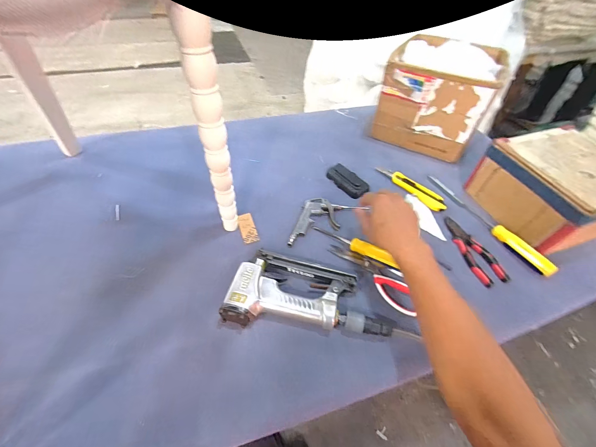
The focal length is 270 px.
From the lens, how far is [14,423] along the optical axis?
1.089 feet

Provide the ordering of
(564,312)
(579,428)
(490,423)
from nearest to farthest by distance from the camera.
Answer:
1. (490,423)
2. (564,312)
3. (579,428)

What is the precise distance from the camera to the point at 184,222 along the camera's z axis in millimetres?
555

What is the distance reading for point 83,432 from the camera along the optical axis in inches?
13.07

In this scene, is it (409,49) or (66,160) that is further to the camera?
(409,49)

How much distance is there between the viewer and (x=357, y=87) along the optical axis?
1.358 meters

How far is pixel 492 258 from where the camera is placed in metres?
0.507

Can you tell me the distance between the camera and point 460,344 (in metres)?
0.307

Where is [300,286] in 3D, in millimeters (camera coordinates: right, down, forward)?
(4, 107, 460)

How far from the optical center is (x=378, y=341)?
1.377 ft

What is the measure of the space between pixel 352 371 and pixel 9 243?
0.642 metres

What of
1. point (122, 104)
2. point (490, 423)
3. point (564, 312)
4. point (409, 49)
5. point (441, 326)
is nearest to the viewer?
point (490, 423)

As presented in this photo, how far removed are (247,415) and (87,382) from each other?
21.7 cm

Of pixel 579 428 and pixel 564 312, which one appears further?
pixel 579 428

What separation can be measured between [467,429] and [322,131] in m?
0.713

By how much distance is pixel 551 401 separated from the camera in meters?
1.098

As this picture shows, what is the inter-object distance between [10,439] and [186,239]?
1.080 feet

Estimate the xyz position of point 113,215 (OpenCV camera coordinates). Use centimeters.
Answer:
(-37.1, -1.7, 54.8)

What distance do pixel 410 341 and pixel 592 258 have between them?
0.420 meters

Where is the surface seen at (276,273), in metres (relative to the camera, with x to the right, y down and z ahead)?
(-0.038, 0.087, 0.477)

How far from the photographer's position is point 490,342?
30.9cm

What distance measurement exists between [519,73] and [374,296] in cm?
235.4

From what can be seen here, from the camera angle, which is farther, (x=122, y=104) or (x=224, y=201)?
(x=122, y=104)
